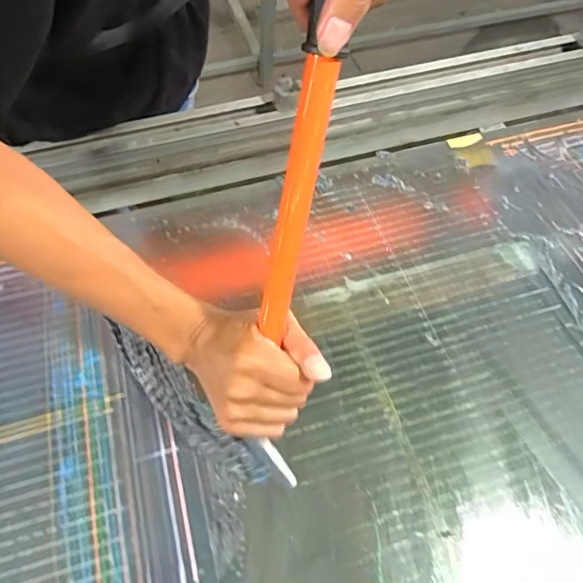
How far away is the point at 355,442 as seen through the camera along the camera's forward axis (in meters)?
0.45

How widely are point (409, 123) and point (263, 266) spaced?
289 millimetres

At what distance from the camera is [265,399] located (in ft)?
1.17

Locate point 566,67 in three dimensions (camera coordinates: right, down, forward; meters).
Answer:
(0.374, -0.313, 0.672)

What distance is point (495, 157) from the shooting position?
24.01 inches

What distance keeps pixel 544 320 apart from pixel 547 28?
2041 millimetres

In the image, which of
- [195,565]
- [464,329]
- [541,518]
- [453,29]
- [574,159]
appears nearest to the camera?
[195,565]

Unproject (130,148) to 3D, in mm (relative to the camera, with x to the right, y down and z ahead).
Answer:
(-198, -175, 552)

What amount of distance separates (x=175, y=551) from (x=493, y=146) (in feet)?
1.83

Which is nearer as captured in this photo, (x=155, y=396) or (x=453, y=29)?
(x=155, y=396)

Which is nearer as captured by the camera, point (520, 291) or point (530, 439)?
point (530, 439)

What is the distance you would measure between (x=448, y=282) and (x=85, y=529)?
402mm

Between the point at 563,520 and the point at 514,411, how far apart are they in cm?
8.3

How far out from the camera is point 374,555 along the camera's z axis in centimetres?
41.9

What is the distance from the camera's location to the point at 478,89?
0.65 metres

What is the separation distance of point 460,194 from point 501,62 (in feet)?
0.75

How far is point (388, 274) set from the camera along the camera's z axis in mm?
529

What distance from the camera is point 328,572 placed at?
41.2 cm

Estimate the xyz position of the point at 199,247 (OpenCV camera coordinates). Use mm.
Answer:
(-105, -52, 528)

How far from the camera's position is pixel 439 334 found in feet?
1.65

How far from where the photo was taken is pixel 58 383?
1.466 feet

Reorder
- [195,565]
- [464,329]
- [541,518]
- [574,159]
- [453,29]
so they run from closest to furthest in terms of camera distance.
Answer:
[195,565], [541,518], [464,329], [574,159], [453,29]

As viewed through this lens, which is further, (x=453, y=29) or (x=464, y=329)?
(x=453, y=29)
